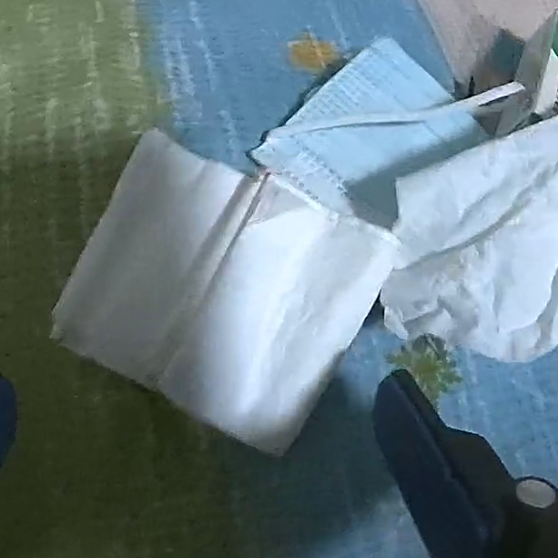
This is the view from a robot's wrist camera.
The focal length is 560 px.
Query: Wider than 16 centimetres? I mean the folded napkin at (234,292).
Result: no
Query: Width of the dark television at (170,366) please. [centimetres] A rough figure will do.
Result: not in this picture
